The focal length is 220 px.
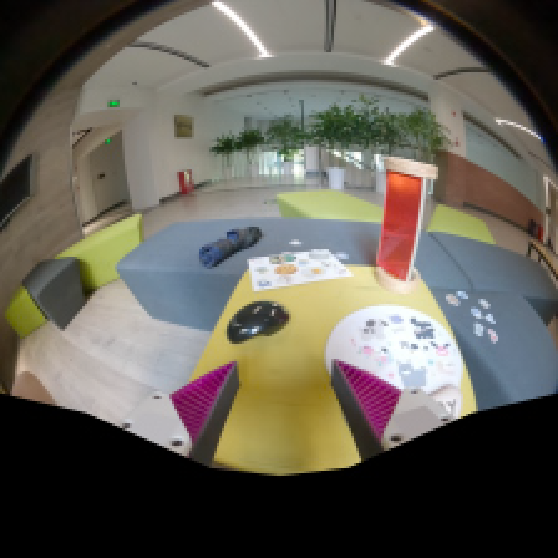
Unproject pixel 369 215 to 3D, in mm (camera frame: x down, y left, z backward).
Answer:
(-301, -430, -944)

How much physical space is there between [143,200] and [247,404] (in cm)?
516.0

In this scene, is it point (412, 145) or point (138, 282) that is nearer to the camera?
point (138, 282)

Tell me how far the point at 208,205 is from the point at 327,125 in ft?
8.021

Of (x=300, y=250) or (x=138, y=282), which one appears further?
(x=138, y=282)

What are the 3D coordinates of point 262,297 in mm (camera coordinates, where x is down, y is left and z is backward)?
(35, 31, -403)

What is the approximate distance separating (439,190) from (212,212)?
174.93 inches

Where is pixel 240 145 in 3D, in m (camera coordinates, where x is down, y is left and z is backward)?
(-3.756, 1.101, -5.263)

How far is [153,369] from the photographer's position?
73.2 centimetres

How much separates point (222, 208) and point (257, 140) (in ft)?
11.572

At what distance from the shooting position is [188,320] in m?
0.881

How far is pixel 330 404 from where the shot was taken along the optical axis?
21.9cm

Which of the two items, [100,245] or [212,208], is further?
[212,208]

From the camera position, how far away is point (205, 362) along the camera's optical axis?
282 mm

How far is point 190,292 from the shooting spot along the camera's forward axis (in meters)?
0.712

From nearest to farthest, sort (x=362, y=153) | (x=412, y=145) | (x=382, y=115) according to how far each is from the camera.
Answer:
(x=382, y=115)
(x=412, y=145)
(x=362, y=153)

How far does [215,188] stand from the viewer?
4.855 metres

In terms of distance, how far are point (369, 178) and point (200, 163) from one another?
4.397 meters

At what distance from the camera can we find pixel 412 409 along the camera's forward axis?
72 mm

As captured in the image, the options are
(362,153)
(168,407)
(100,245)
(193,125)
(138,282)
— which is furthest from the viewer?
(193,125)

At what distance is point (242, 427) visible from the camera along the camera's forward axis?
7.88 inches

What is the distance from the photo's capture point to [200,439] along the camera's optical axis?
0.219 feet

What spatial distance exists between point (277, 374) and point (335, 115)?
396.9 cm
